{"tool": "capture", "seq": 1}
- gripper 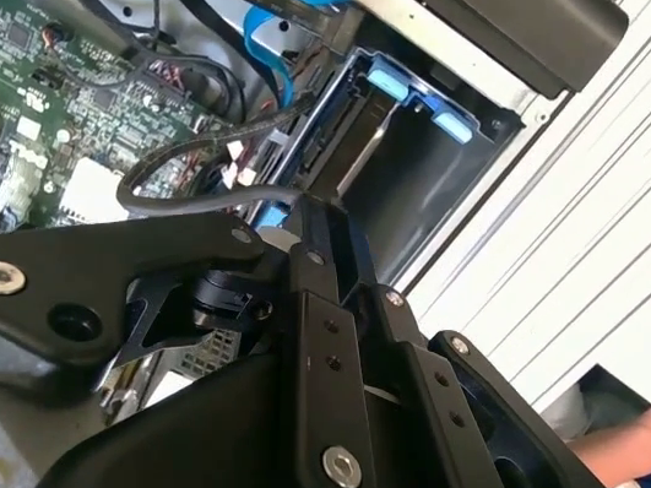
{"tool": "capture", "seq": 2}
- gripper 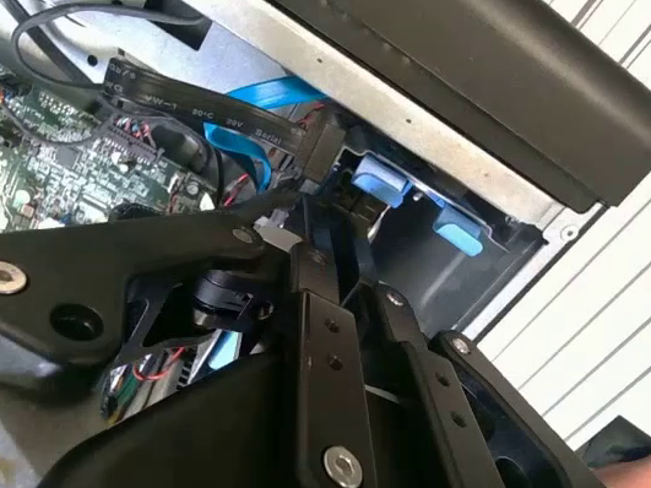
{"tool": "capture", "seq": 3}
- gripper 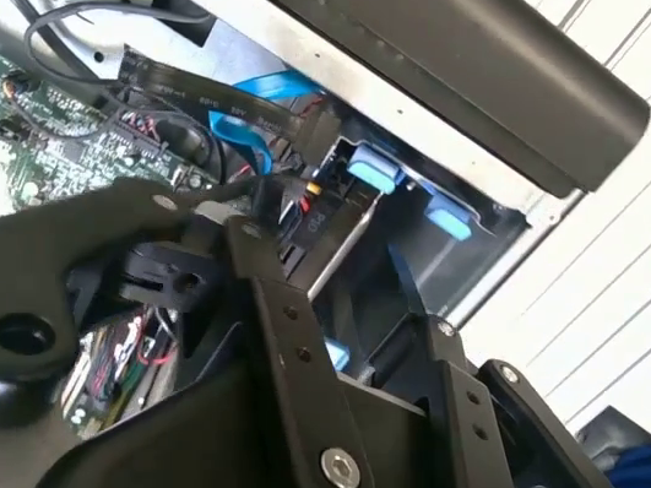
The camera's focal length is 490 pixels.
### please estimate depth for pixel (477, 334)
387 mm

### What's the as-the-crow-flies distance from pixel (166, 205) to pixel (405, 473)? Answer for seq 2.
252 mm

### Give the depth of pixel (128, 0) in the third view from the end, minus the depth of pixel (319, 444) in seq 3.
235 mm

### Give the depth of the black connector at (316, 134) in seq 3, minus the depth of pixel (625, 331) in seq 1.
-308 mm

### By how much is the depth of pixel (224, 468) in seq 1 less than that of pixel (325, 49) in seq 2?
57 mm

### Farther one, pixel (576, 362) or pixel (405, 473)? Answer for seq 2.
Pixel (576, 362)

